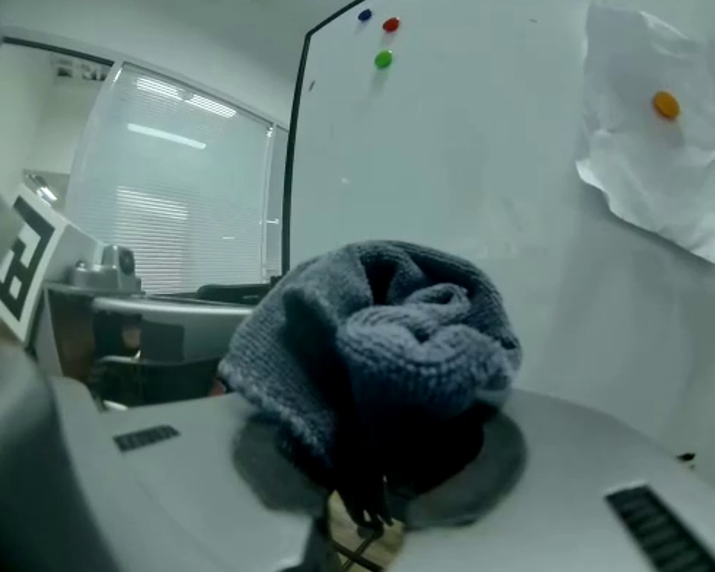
(1) Depth to point (548,143), please.
Solution: Approximately 13.3 centimetres.
(2) how far is point (222,114) from point (520,382) in real life
Solution: Approximately 207.9 centimetres.
(3) Which of these is closer to the viewer: point (358,168) or point (520,382)?
Solution: Point (520,382).
(4) Point (510,256) is how far from the camera?
Solution: Approximately 17.1 centimetres.
(5) Which one is more distant from the lens: point (259,134) or point (222,114)?
Solution: Point (259,134).
(6) How far is point (182,208) from me, looking through this camera?
Solution: Approximately 118.9 centimetres.
(7) how far is point (358,168) from point (548,143) in real life
Solution: Approximately 22.4 centimetres.
